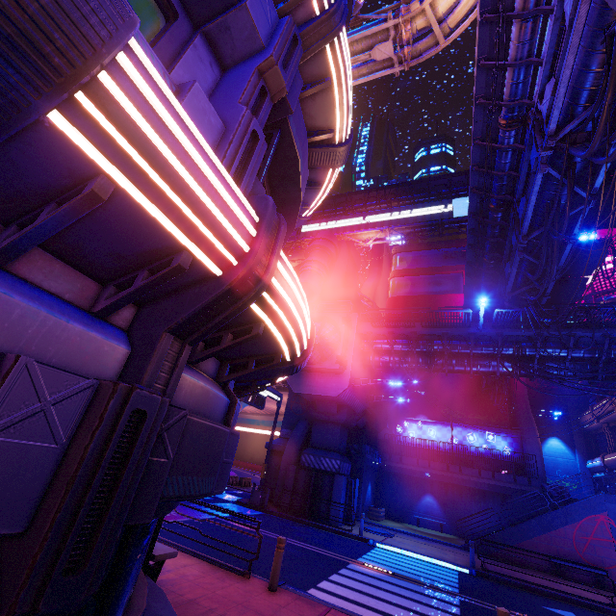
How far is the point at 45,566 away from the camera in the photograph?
142 centimetres

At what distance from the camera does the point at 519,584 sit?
13695mm

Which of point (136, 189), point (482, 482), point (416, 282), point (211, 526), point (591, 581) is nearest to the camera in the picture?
point (136, 189)

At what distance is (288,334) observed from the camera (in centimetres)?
355

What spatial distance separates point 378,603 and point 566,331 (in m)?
16.9

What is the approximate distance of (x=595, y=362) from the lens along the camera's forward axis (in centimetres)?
1794

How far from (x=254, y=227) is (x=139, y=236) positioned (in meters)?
0.88

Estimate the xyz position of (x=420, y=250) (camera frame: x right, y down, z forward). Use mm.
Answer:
(17668, -9024, 48531)

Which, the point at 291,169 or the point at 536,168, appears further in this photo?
the point at 536,168

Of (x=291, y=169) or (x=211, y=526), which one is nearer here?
(x=291, y=169)

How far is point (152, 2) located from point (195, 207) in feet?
9.48

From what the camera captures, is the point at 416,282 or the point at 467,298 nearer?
the point at 467,298

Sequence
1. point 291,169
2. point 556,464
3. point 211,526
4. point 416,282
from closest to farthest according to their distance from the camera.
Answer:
point 291,169 → point 211,526 → point 556,464 → point 416,282

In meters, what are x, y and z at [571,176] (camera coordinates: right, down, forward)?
(9.23, -4.61, 10.80)

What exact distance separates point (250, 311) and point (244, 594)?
7655 millimetres

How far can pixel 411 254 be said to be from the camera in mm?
48844

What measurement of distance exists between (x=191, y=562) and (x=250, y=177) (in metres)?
9.89

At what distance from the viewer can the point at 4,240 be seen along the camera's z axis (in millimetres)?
1808

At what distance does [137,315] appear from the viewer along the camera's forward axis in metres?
2.64

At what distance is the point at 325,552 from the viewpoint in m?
12.8

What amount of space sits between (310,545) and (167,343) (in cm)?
1508

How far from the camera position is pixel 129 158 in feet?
5.56

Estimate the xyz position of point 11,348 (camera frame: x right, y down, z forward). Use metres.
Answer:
(-1.71, 0.24, 1.78)
